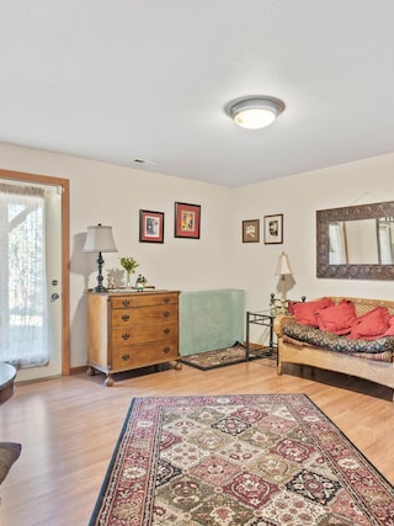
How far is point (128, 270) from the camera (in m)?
4.383
